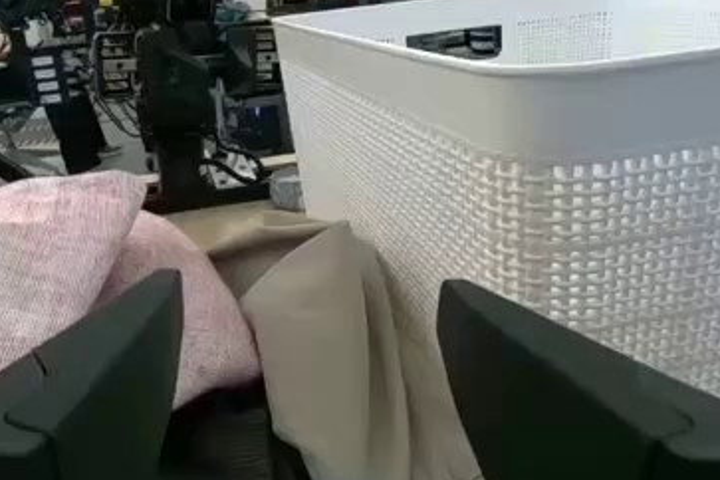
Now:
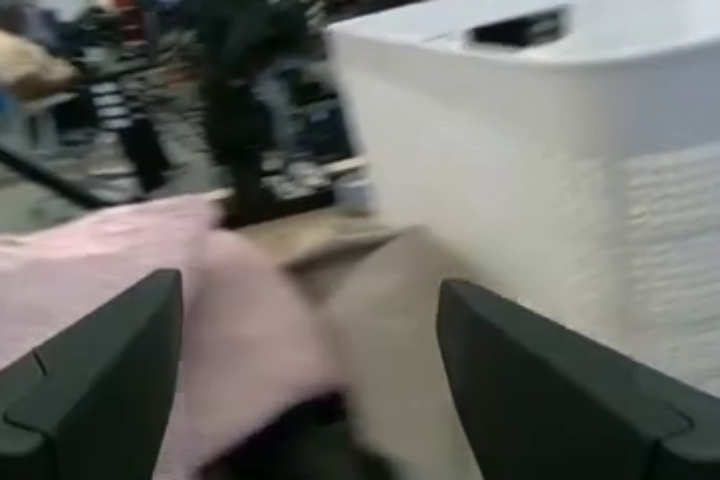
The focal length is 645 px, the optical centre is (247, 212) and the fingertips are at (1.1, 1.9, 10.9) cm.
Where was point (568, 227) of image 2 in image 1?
[487, 231]
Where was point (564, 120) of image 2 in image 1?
[495, 125]
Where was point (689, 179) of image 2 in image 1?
[603, 193]
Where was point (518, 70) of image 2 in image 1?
[456, 73]
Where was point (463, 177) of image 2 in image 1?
[394, 176]
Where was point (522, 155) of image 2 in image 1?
[450, 158]
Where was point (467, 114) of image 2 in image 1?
[403, 113]
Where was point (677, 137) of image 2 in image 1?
[596, 152]
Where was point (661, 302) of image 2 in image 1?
[568, 308]
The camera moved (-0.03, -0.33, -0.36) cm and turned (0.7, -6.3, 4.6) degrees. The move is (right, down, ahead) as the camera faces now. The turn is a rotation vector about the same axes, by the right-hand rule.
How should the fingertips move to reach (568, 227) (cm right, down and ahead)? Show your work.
Match in image 1: (487, 231)
Lens distortion: small, but there's too little parallax to triangulate reliably
Depth by eye ≈ 17.7 cm
Right of the camera = (x − centre x) × depth ÷ focal length = (568 − 247) × 17.7 ÷ 645 = 8.8 cm
Down from the camera = (y − centre y) × depth ÷ focal length = (227 − 212) × 17.7 ÷ 645 = 0.4 cm
Offset = (right, down, depth) − fingertips = (8.8, 0.4, 17.7) − (1.1, 1.9, 10.9) = (7.7, -1.5, 6.8) cm
Between the fingers? no
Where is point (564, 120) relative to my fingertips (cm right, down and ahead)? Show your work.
Match in image 1: (495, 125)
Lens distortion: small
Corrected for the turn = (495, 125) rotated by (-0.7, 6.3, -4.6) degrees = (572, 105)
Disparity in y = 105 − 120 = -15 px
Pixels from centre = 105 − 212 = -107 px
Depth = (focal length × move down − pixels from centre × move ahead) ÷ disparity = (645 × (-0.33) − (-107) × (-0.36)) ÷ (-15) = (-212.85 − 38.52) ÷ (-15) = -251.37 ÷ (-15) = 16.8 cm
Right of the camera = (x − centre x) × depth ÷ focal length = (564 − 247) × 16.8 ÷ 645 = 8.3 cm
Down from the camera = (y − centre y) × depth ÷ focal length = (120 − 212) × 16.8 ÷ 645 = -2.4 cm
Offset = (right, down, depth) − fingertips = (8.3, -2.4, 16.8) − (1.1, 1.9, 10.9) = (7.2, -4.3, 5.9) cm
Between the fingers? no
